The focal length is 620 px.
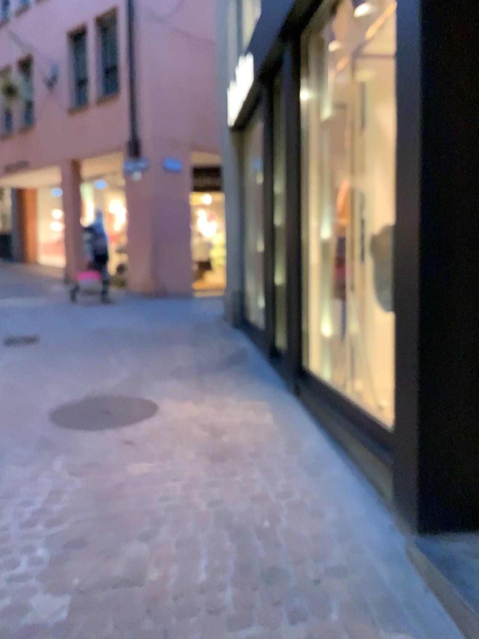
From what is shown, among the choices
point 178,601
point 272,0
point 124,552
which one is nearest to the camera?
point 178,601

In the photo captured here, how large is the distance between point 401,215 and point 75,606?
178cm

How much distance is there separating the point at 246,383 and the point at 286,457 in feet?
5.23

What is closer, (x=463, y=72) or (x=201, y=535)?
(x=463, y=72)

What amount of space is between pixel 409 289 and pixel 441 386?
386mm

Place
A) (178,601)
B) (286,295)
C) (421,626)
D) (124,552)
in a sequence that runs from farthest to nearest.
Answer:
(286,295) → (124,552) → (178,601) → (421,626)

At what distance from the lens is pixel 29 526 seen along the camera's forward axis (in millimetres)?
2655

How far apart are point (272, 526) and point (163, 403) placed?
1.99 metres

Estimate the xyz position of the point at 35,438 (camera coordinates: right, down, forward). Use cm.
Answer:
(-123, 71, 375)

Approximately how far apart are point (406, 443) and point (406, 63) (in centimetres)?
142

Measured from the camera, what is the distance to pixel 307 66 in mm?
4134

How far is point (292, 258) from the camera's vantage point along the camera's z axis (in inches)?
176

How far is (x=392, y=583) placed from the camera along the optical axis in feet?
7.00

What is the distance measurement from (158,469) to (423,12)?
2.39m

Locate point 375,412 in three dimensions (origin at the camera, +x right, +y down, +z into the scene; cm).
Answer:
(72, 49, 325)

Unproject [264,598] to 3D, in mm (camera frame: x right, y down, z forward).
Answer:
(83, 931, 2089)

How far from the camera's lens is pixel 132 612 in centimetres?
205

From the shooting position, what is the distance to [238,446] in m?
3.49

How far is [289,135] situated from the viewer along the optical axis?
14.3ft

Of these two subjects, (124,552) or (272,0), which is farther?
(272,0)

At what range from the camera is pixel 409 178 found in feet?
7.31

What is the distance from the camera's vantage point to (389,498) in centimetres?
264

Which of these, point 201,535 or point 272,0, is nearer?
point 201,535
